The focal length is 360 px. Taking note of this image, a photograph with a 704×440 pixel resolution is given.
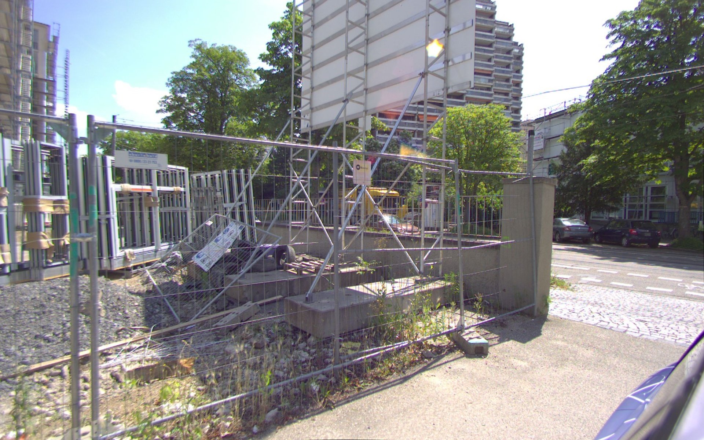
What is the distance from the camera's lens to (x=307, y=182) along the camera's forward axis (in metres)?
16.7

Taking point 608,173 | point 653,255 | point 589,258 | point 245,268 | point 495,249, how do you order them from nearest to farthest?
1. point 495,249
2. point 245,268
3. point 589,258
4. point 653,255
5. point 608,173

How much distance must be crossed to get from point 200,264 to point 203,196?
4.54 meters

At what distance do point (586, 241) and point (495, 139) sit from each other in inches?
435

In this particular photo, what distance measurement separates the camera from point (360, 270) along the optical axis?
6.88 meters

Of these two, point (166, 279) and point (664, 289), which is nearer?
point (166, 279)

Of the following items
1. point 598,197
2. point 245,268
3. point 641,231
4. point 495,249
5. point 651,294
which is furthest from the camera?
point 598,197

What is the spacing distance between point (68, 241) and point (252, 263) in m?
3.85

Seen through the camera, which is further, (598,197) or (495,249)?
(598,197)

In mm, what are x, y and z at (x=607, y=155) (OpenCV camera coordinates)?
(15179, -3395, 21257)

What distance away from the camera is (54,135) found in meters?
57.3

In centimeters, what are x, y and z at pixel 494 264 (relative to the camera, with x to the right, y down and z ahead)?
(235, 75, 579)

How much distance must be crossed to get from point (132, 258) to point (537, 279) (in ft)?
30.0

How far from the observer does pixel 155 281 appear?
6.68 metres

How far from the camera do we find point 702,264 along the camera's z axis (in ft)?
39.3

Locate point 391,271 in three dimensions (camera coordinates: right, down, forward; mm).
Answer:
(892, 1093, 7445)

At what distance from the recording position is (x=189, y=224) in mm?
10097

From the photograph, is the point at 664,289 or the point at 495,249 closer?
the point at 495,249

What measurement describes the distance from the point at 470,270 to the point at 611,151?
68.5 feet

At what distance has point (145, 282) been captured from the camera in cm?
708

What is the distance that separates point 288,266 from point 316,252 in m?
2.77

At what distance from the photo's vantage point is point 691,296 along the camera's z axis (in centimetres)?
799

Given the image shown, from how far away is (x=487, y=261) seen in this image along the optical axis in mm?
5847
